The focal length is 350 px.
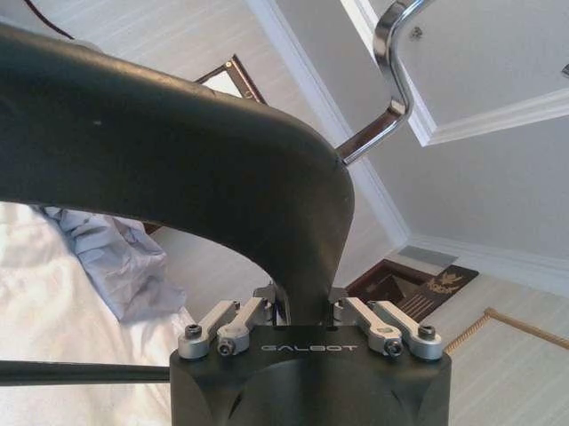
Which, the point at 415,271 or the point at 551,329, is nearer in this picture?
the point at 551,329

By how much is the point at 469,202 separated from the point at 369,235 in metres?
1.164

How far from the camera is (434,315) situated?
2409 mm

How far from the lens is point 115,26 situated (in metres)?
2.911

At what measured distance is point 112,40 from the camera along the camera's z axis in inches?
114.70

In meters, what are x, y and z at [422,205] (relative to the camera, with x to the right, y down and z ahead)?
(1.265, -0.095, 3.086)

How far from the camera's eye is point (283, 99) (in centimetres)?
326.2

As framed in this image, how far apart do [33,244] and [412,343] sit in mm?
695

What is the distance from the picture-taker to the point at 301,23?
2.964 metres

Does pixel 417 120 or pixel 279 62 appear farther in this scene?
pixel 279 62

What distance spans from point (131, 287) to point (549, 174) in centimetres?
210.6

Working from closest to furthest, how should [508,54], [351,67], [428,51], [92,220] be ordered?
[92,220], [508,54], [428,51], [351,67]

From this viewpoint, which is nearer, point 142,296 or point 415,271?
point 142,296

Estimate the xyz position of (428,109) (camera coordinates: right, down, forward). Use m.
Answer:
(1.067, -0.767, 2.486)

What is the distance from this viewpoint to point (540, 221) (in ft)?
6.865

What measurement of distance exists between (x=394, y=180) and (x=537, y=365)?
6.233 feet

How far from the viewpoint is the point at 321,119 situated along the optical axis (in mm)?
3342

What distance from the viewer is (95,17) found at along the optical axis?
2.872 meters

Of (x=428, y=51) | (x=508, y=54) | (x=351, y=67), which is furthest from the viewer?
(x=351, y=67)

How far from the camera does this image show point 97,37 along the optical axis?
286.8cm

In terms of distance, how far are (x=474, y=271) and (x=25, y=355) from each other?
9.093 ft

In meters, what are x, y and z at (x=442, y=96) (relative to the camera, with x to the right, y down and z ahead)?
(1.077, -0.799, 2.299)

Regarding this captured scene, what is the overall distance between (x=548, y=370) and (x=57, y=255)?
2.062 metres
